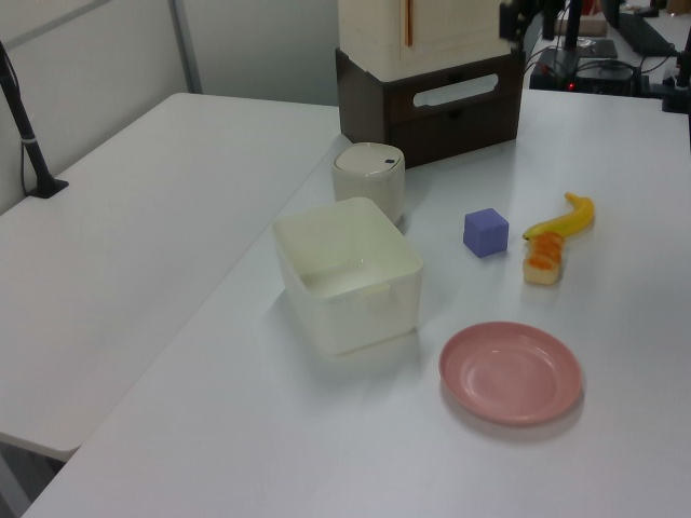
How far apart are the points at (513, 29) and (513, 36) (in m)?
0.011
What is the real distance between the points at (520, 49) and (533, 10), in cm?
6.3
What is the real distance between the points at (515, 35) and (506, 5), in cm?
4.9
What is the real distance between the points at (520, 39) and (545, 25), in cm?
8.9
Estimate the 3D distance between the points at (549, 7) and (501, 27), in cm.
9.4
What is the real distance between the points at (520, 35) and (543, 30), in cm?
9.4
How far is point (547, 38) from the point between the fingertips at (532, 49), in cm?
3.9
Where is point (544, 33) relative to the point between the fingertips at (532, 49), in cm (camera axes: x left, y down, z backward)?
-2.4, -3.0, -1.2
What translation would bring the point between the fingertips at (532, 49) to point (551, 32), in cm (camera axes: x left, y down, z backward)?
-3.2, -2.8, -0.1
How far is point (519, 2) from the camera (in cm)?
104.7
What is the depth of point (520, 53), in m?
1.096
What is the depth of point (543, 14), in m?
1.120
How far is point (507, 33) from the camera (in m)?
1.068
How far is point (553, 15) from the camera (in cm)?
110.6
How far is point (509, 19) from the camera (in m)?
1.046
